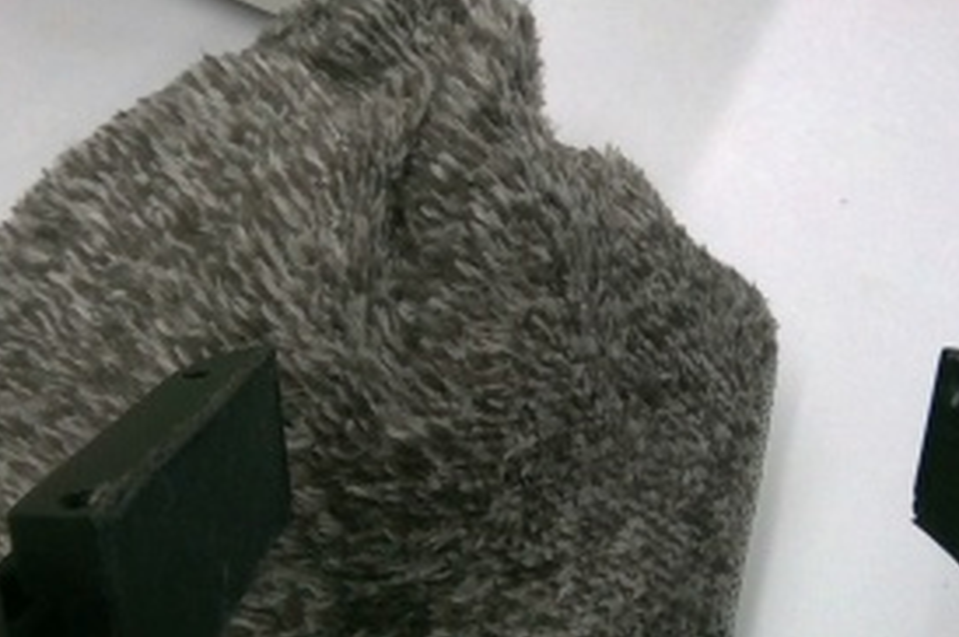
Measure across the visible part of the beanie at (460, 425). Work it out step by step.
True size ~ 14.0 cm
Endpoints: (50, 170), (737, 597)
Size in the image = sqrt((737 - 50)**2 + (597 - 170)**2) = 809 px
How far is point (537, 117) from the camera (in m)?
0.117
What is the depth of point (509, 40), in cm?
11.5
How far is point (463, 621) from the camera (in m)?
0.112
